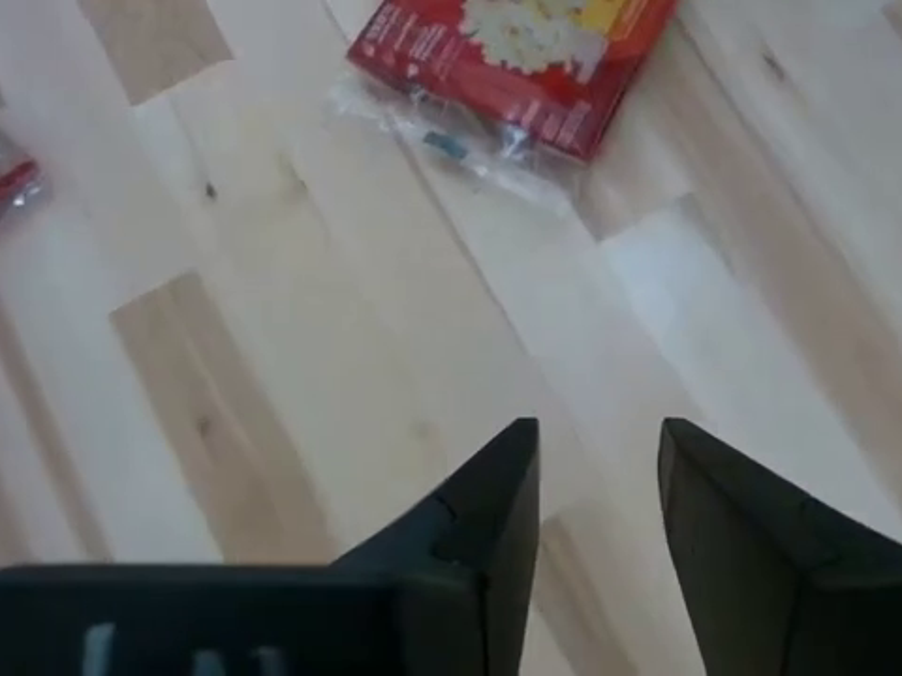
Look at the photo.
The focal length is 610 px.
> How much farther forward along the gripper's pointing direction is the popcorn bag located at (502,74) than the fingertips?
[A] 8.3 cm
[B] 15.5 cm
B
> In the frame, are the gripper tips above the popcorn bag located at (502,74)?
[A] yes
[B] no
B
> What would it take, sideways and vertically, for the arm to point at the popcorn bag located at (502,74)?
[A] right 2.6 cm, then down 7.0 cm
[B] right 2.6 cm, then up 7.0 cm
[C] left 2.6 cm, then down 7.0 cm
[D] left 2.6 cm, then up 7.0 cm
D
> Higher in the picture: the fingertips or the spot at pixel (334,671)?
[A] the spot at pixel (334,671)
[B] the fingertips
B
